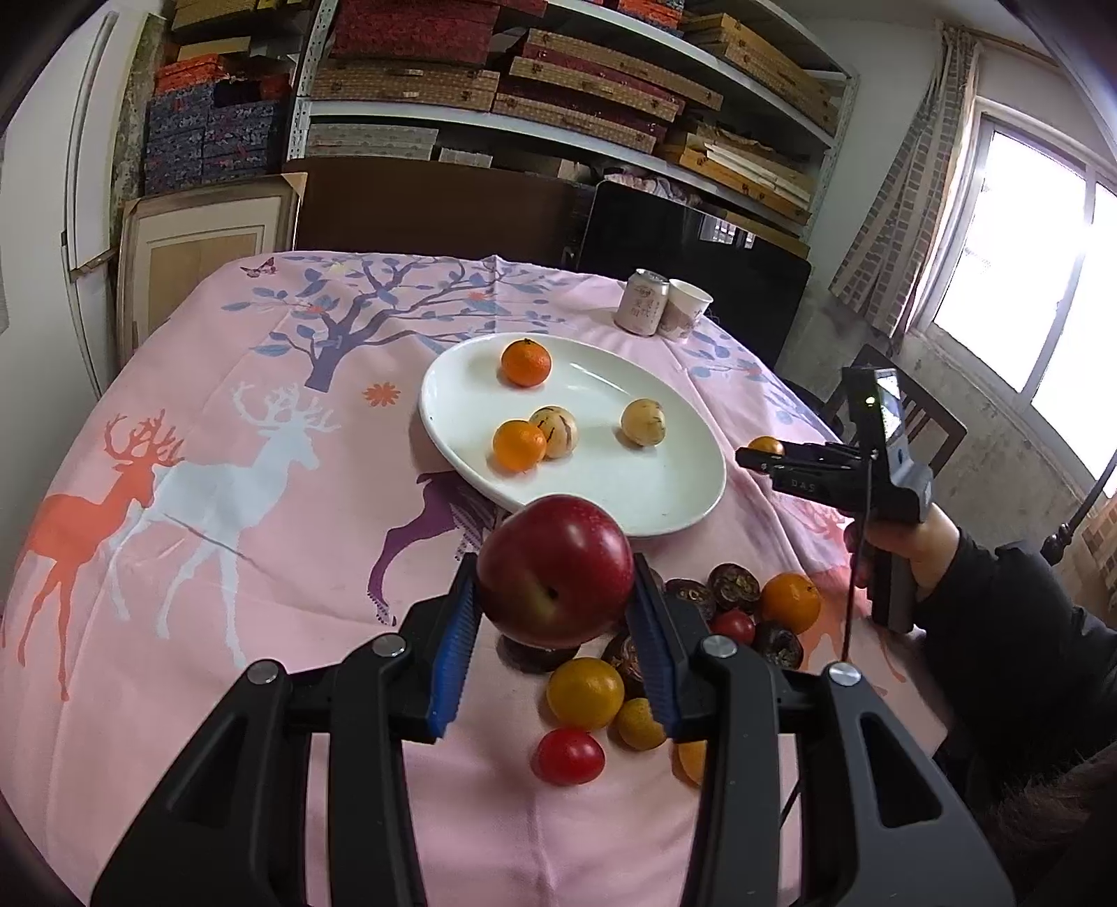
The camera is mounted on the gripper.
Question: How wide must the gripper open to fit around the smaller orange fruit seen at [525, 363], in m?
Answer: 0.045 metres

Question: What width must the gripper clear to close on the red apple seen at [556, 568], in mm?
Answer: 40 millimetres

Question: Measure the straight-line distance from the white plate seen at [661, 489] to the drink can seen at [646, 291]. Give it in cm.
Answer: 35.4 centimetres

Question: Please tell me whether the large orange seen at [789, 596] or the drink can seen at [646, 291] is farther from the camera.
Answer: The drink can

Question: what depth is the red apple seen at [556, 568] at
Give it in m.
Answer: 0.097 metres

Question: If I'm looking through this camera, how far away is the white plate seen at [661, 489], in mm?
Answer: 339 millimetres

